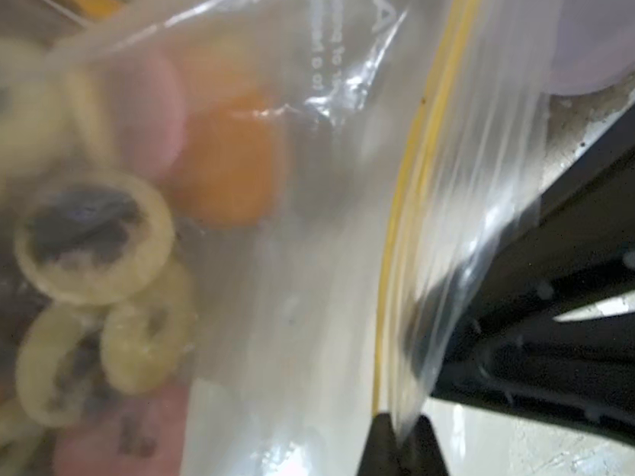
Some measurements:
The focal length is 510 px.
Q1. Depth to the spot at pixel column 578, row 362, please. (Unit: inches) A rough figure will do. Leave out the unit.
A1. 4

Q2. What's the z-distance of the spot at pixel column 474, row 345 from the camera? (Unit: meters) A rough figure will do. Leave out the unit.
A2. 0.09

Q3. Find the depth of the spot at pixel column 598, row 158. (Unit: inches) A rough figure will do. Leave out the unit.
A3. 3

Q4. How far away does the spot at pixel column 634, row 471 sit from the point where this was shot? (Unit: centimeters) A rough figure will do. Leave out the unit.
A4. 18

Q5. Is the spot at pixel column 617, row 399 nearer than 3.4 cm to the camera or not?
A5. no

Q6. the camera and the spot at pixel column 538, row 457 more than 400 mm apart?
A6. no

